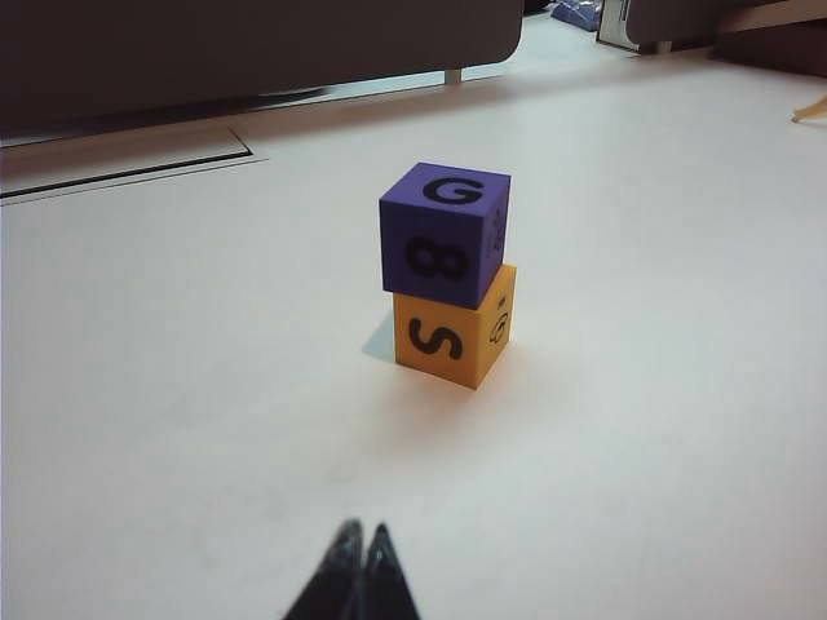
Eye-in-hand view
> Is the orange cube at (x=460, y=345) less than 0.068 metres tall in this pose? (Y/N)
Y
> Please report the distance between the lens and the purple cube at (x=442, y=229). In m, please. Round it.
Approx. 0.27 metres
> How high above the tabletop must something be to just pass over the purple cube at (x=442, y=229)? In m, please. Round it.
Approx. 0.10 metres
